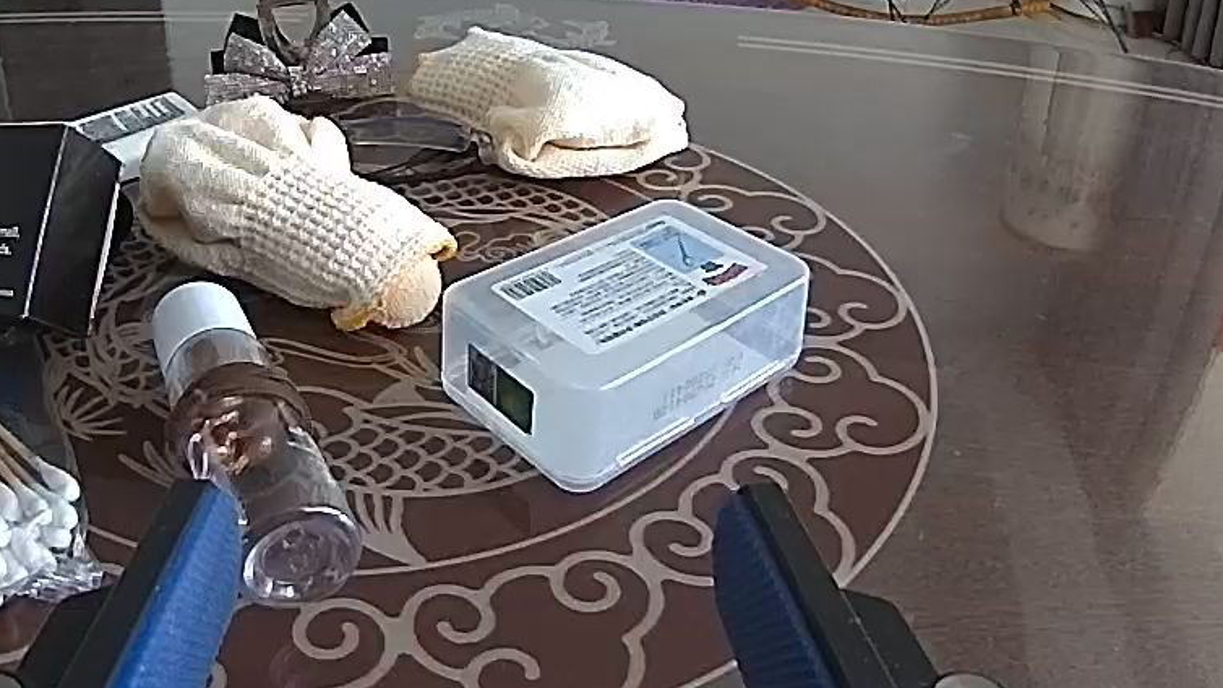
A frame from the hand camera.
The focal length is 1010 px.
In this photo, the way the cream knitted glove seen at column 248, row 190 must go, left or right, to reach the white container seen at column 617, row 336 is right.
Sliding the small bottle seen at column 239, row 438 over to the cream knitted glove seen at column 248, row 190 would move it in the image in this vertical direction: up.
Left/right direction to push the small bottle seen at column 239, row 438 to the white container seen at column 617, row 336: right.
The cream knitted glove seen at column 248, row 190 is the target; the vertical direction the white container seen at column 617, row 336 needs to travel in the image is up.
